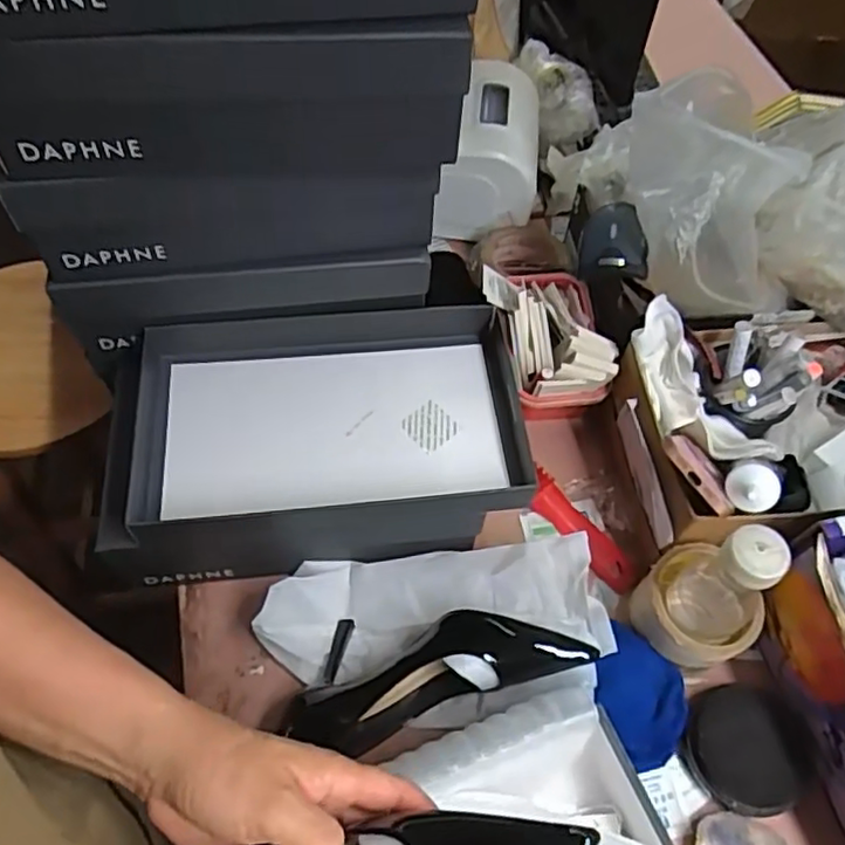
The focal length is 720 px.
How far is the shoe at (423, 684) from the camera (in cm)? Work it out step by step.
Opposite edges: (282, 732), (543, 627)
Real size parallel to the image plane ≈ 22.1 cm
Size in the image = √((543 - 282)² + (732 - 627)²) = 281 px
Depth = focal length · real size / size in the image = 720 · 22.1 / 281 = 56.6 cm
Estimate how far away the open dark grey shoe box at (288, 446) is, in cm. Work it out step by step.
Opposite edges: (105, 476), (529, 443)
Real size parallel to the image plane ≈ 37.0 cm
Size in the image = √((529 - 105)² + (476 - 443)²) = 425 px
Depth = focal length · real size / size in the image = 720 · 37.0 / 425 = 62.7 cm
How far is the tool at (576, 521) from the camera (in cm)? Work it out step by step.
Opposite edges: (536, 479), (634, 582)
Real size parallel to the image plane ≈ 13.1 cm
Size in the image = √((634 - 536)² + (582 - 479)²) = 142 px
Depth = focal length · real size / size in the image = 720 · 13.1 / 142 = 66.4 cm
